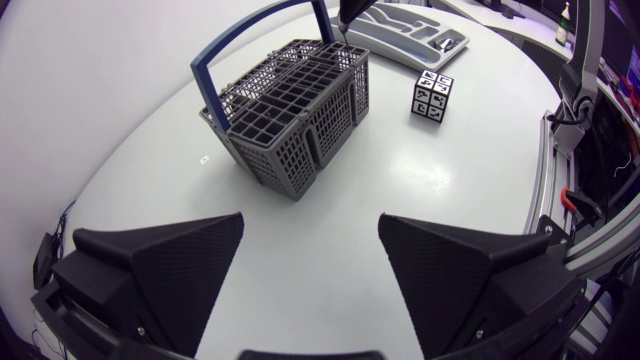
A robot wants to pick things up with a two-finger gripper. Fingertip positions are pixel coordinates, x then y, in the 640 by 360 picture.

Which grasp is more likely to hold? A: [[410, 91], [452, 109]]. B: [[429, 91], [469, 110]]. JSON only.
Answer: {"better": "A", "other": "finger_hits_object"}

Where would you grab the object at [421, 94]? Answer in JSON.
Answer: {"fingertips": [[411, 88], [453, 103]]}

